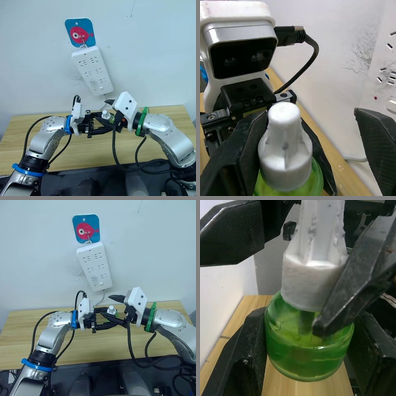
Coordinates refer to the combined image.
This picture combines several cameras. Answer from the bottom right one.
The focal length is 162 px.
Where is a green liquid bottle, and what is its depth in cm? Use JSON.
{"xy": [307, 351], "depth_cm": 6.3}
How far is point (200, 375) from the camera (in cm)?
31.1
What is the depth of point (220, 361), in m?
0.058
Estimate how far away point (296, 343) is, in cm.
6.3
